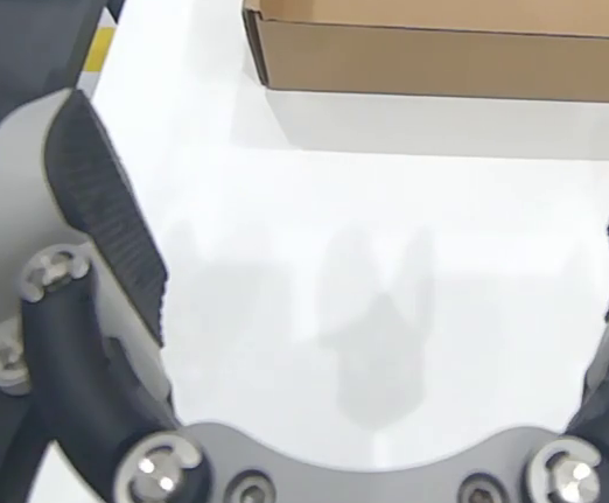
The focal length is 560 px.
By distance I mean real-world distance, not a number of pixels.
The segment joining the spot at pixel [359, 209] and the spot at pixel [48, 493] has a length of 177mm.
The spot at pixel [48, 493] appears at a camera distance of 256mm.
From the spot at pixel [550, 113] to the spot at pixel [190, 411] it is 229mm.
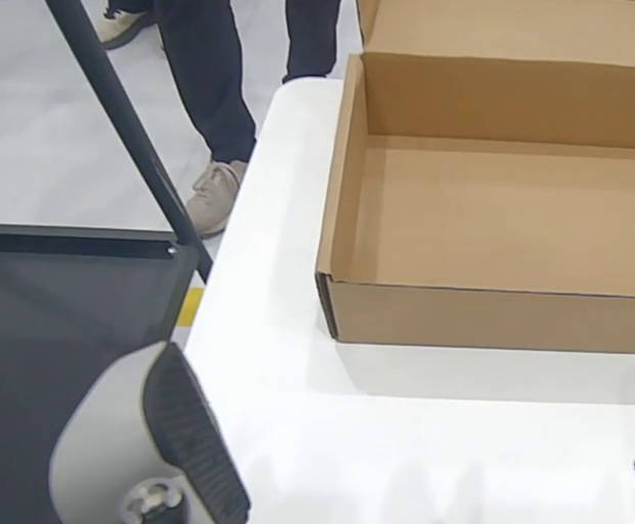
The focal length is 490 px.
The segment joining the spot at pixel [80, 298] and the spot at pixel [476, 62] has a length of 511mm.
The spot at pixel [104, 448] appears at a camera distance of 86mm.
From the spot at pixel [104, 448] to the spot at pixel [419, 59] it is 354mm.
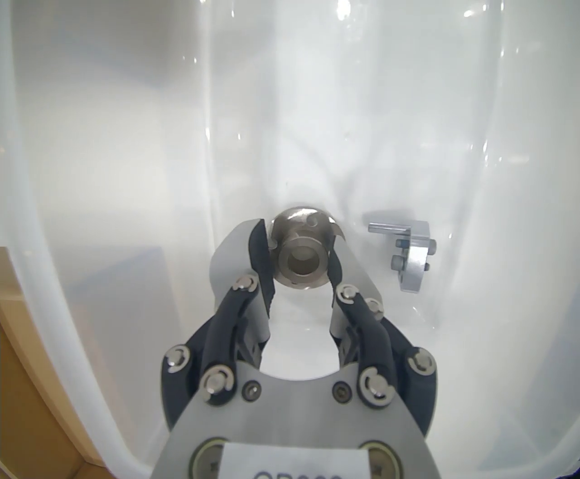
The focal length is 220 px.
The segment joining the spot at pixel [422, 205] and the spot at pixel [233, 40] has a length of 145mm.
The spot at pixel [495, 237] appears at a camera distance of 137mm.
From the spot at pixel [275, 212] to the spot at pixel [418, 469] it is 123mm.
